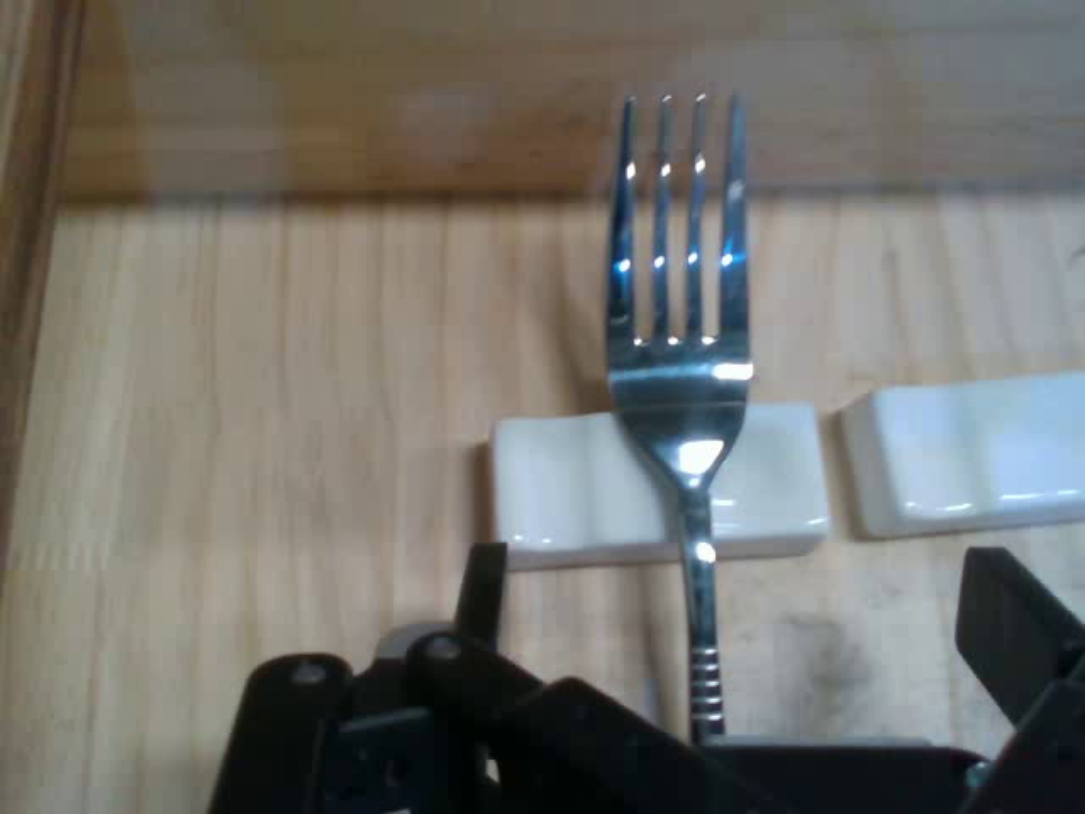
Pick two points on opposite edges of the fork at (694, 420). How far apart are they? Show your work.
True span ≈ 2.7 cm
Opposite edges: (621, 420), (743, 420)
Span in the image = 743 - 621 = 122 px
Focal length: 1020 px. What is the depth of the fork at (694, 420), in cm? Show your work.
Distance = focal length * true span / span in the image = 1020 * 2.7 / 122 = 22.6 cm
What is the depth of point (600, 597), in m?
0.233
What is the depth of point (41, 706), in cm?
22.2
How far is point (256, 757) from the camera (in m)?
0.107
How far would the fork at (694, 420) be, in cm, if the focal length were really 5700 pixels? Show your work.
Distance = focal length * true span / span in the image = 5700 * 2.7 / 122 = 126.1 cm
